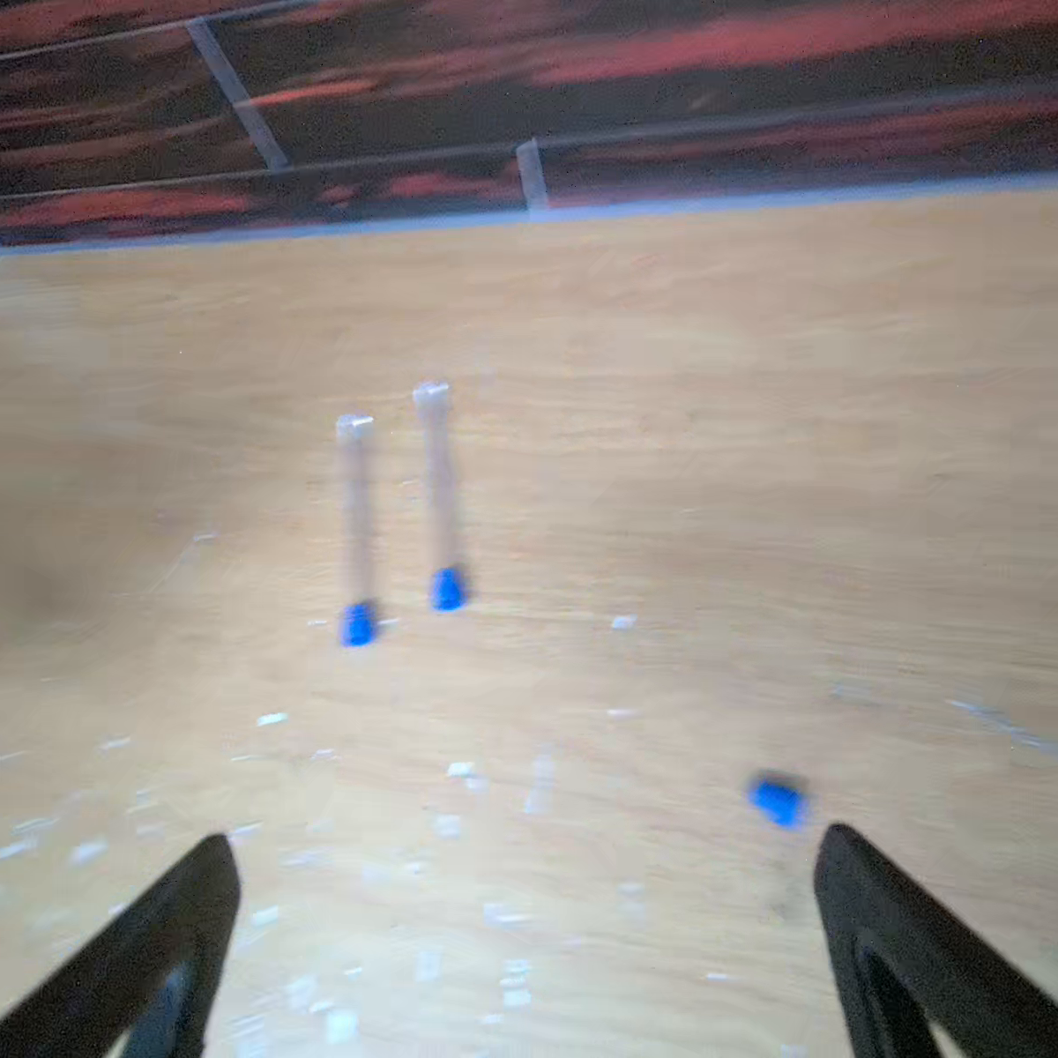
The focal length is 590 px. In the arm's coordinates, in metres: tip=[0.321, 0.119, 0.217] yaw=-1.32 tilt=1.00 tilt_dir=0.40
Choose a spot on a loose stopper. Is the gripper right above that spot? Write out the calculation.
Loose stopper: pixel (777, 800)
Where the gripper would land: (617, 880)
Error right in the picture ≈ 0.074 m
Error up in the picture ≈ 0.030 m
Picture right, in the arm's axes = (cos(yaw), sin(yaw)) = (cos(-1.32), sin(-1.32)) = (0.248, -0.969)
Picture up, in the arm's axes = (-sin(yaw), cos(yaw)) = (0.969, 0.248)
Move = error right · picture right + error up · picture up = 0.074 · (0.248, -0.969) + 0.030 · (0.969, 0.248) = (0.047, -0.064) m
Target = tip + move = (0.321, 0.119) + (0.047, -0.064) = (0.368, 0.055) m
Length of the move = √(0.047² + (-0.064)²) = 0.079 m
Lined up (within 0.02 m)? 0.079 ≥ 0.02, so no
